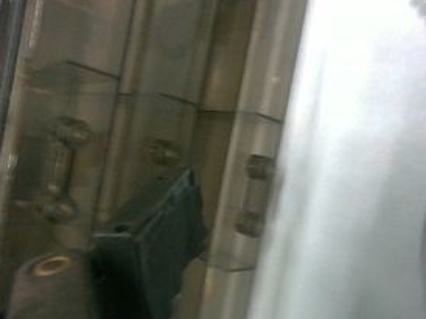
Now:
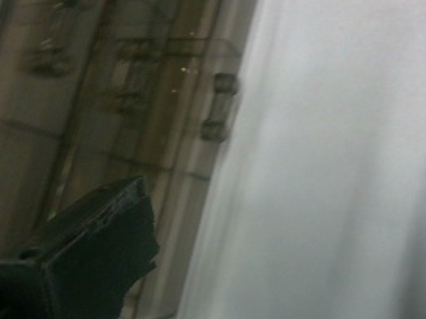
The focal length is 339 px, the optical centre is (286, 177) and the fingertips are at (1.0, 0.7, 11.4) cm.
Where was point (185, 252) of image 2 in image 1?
out of view
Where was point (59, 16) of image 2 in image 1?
[59, 159]
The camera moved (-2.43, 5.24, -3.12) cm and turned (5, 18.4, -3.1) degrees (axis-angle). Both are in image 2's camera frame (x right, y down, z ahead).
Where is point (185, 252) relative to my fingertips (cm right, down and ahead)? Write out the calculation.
Match in image 1: out of view, so can't triangulate
Estimated depth ≈ 18.3 cm
Right of the camera = (x - centre x) × depth / focal length = (185 - 286) × 18.3 / 339 = -5.5 cm
Down from the camera = (y - centre y) × depth / focal length = (252 - 177) × 18.3 / 339 = 4.0 cm
From the fingertips = (right, down, depth) - fingertips = (-5.5, 4.0, 18.3) - (1.0, 0.7, 11.4) = (-6.5, 3.3, 6.9) cm
Between the fingers? no
